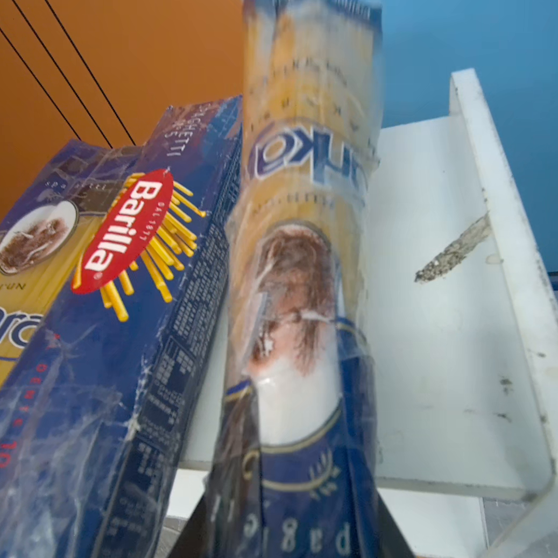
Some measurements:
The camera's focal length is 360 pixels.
Need to know: does aligning with the white rack at (435, 326) require a leftward move of the jaws? (yes/no)
Answer: No.
my fingertips and the Barilla bag at (105, 372), less than 4.2 cm apart? (yes/no)
Answer: No.
how far is the white rack at (435, 326) off the gripper line vertically in the hand cam
(in centimetres) Tell me briefly.
Answer: Should be 1.5 cm up.
Is the white rack at (435, 326) beyond where the jaws end up after a 3 cm advance along their pointing direction? (yes/no)
Answer: Yes.
